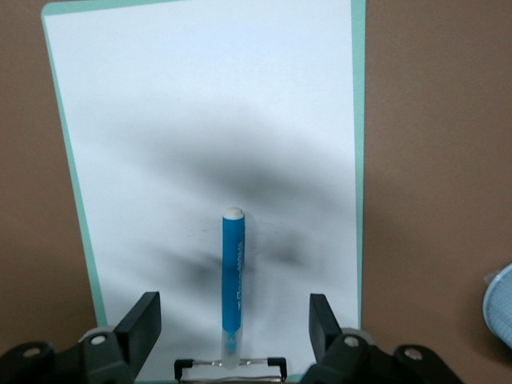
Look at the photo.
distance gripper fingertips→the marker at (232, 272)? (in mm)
69 mm
